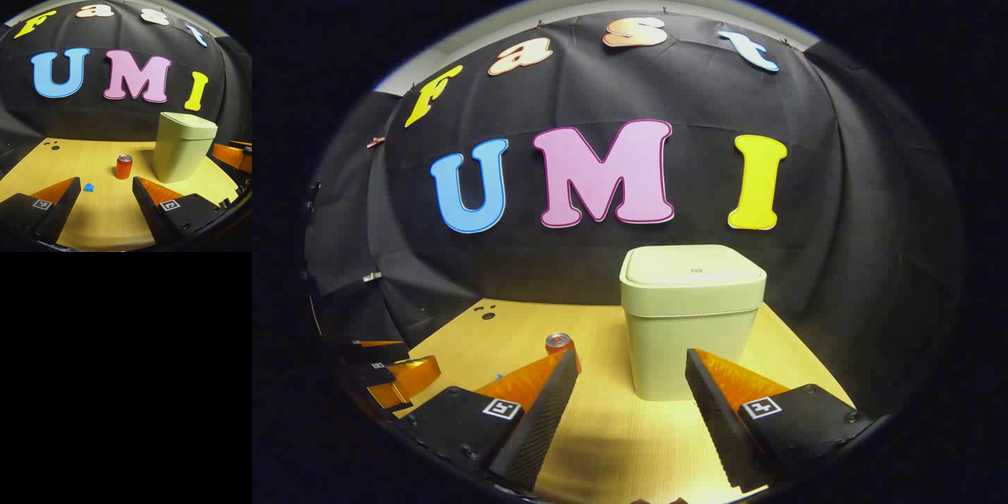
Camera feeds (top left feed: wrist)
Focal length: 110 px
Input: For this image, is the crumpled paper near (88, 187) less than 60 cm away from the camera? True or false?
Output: true
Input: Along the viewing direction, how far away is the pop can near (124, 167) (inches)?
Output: About 15.8 in.
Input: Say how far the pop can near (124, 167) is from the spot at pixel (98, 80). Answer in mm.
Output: 485 mm or so.
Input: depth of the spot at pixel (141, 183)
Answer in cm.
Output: I'd say 12.8 cm.
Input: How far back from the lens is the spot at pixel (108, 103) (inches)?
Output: The depth is 23.5 in.
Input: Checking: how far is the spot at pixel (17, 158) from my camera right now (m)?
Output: Roughly 0.496 m.
